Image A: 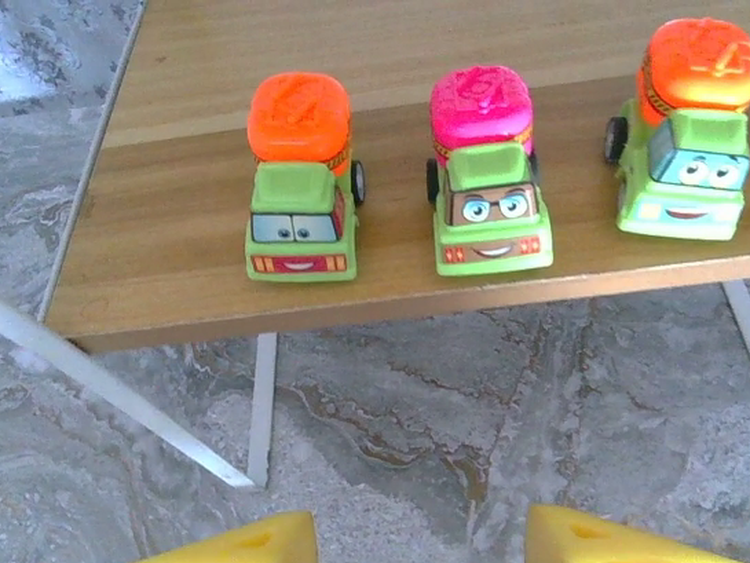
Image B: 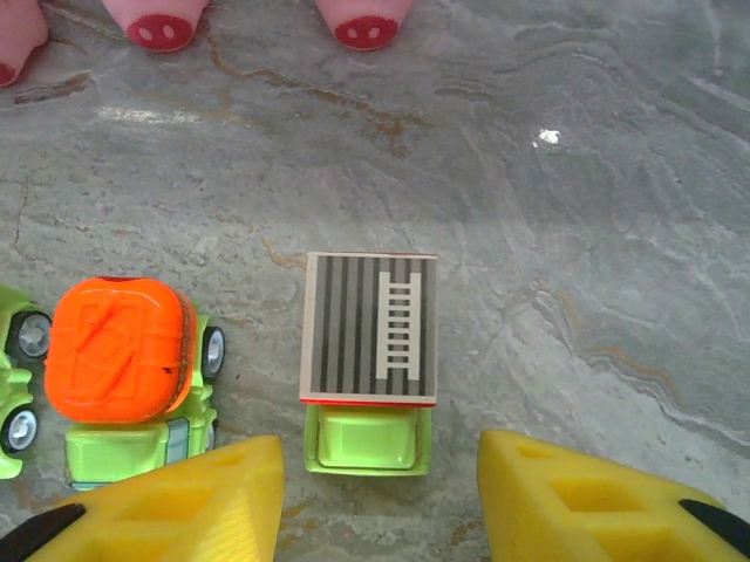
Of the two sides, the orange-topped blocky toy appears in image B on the left.
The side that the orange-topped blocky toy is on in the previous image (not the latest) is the right.
